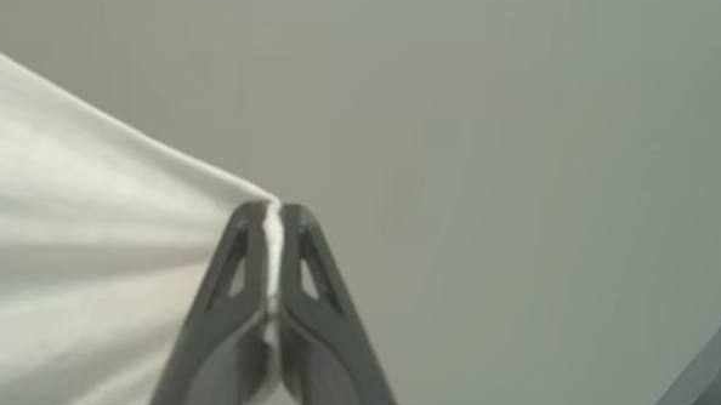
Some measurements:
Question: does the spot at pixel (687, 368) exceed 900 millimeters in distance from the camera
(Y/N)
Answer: N

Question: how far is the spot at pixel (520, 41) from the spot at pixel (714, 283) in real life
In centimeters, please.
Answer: Approx. 23.0 centimeters

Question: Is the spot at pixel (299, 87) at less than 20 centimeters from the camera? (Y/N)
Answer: N

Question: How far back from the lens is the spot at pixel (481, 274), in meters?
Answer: Approx. 0.416 meters

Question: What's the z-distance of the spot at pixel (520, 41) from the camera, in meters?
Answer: Approx. 0.345 meters

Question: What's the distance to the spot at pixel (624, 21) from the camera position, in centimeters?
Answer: Approx. 34.9 centimeters

